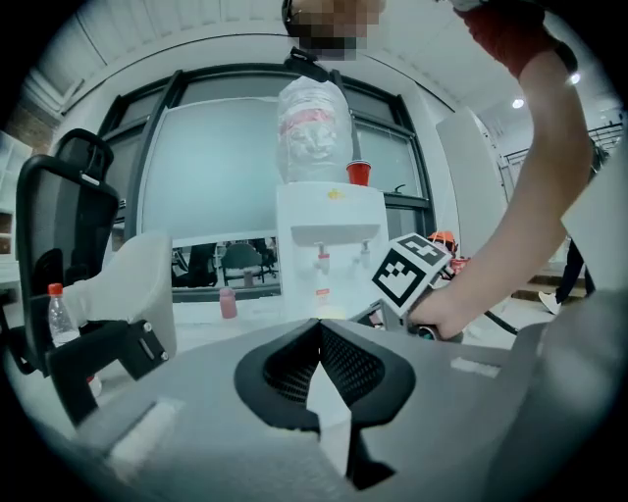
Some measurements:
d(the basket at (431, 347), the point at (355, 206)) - Not found
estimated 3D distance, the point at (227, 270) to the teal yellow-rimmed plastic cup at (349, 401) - Not in view
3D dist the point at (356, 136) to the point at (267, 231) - 1063 mm
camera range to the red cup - 392 mm
